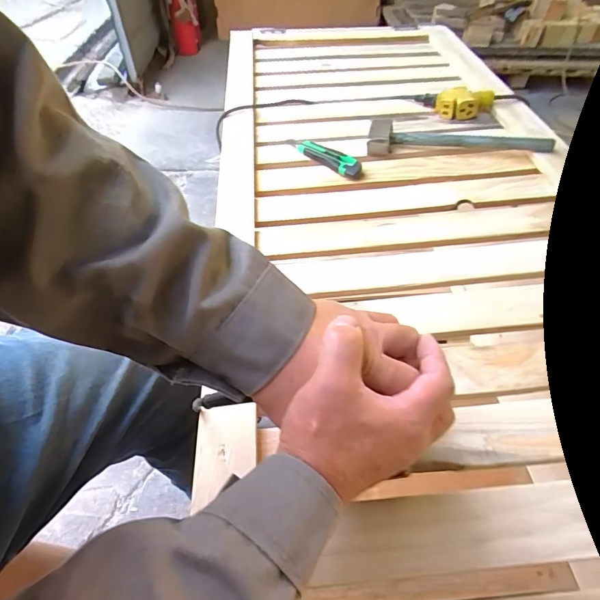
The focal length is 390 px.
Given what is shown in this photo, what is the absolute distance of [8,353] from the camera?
0.392 meters

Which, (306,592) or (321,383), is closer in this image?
(321,383)

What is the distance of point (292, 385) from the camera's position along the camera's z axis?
262 mm

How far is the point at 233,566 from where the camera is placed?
0.186 metres

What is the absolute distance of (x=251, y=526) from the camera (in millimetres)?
203

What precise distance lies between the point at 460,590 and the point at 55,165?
0.412m

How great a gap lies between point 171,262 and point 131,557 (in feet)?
0.526

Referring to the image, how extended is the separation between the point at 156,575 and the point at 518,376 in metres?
0.398

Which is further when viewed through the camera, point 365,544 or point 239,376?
point 365,544

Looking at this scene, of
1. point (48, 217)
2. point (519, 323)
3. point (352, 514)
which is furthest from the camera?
point (519, 323)

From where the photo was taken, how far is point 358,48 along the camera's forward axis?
3.684ft

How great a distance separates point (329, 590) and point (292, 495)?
16.1 cm

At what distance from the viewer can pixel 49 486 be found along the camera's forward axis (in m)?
0.367

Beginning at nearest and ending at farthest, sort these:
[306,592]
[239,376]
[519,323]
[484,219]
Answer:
1. [239,376]
2. [306,592]
3. [519,323]
4. [484,219]

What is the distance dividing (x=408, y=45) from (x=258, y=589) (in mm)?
1384

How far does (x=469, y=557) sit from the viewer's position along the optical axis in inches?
12.85

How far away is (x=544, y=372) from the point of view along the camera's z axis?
0.434m

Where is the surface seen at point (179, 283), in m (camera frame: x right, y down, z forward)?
(-0.075, -0.010, 0.244)

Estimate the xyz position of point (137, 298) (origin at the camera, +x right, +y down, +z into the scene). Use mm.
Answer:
(-100, -1, 239)

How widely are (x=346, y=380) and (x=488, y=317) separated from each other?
12.85 inches

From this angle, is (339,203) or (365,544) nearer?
(365,544)

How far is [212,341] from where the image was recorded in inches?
10.14

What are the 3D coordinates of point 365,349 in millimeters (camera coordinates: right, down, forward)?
(46, 34, 271)
